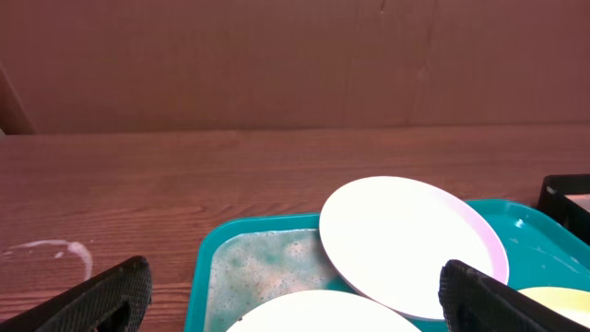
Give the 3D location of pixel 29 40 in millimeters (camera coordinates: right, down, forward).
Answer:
(-462, -218, 510)

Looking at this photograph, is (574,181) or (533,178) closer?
(574,181)

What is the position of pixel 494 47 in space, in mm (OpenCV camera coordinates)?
(380, -230, 571)

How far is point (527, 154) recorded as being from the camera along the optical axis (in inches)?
21.35

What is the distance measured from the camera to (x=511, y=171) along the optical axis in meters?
0.489

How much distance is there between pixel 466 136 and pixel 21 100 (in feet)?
2.862

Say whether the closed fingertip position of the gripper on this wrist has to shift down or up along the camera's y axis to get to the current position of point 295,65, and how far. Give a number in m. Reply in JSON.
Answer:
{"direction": "up", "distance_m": 0.223}

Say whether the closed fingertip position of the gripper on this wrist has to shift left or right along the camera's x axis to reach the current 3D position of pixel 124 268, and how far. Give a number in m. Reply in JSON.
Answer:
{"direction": "left", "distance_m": 0.047}

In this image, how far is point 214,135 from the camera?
59.0 cm

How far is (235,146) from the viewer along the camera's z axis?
0.551 metres

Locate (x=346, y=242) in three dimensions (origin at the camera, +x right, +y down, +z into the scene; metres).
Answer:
(0.052, 0.080, 0.317)

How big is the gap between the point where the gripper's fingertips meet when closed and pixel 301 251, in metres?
0.235

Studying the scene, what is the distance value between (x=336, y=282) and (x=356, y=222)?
7.9 cm

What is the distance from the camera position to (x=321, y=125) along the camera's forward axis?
0.629 metres

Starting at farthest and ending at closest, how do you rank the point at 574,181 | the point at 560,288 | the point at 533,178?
the point at 533,178
the point at 574,181
the point at 560,288

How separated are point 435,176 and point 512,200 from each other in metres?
0.105

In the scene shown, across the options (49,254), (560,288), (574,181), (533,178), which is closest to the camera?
(560,288)

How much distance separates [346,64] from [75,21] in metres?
0.473

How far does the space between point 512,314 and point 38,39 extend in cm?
71.0

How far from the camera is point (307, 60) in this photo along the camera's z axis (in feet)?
1.822

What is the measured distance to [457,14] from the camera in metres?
0.532

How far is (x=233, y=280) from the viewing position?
286 mm

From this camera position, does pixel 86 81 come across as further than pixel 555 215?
Yes

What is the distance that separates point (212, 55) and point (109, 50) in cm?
18.0

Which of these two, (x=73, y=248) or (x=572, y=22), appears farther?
(x=572, y=22)

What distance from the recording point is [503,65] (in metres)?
0.590

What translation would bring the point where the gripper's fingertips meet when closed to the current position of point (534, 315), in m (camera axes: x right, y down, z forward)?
(0.050, -0.003, -0.034)
